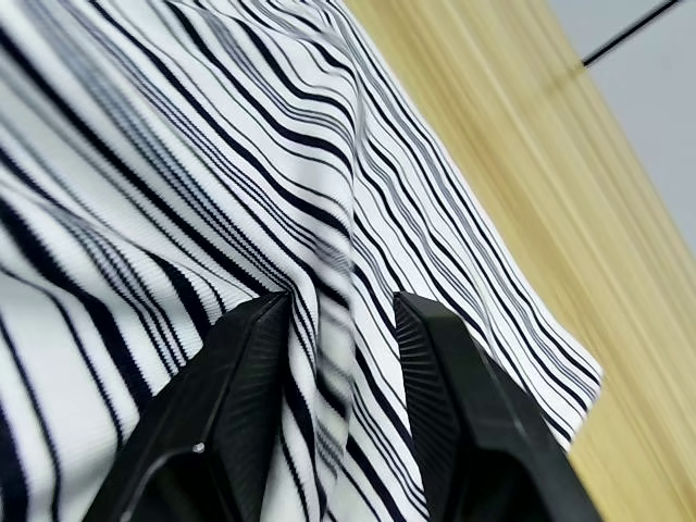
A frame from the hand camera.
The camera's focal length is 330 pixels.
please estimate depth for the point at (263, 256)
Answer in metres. 0.10 metres
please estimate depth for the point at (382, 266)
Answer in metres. 0.14 metres
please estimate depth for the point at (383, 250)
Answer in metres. 0.15 metres
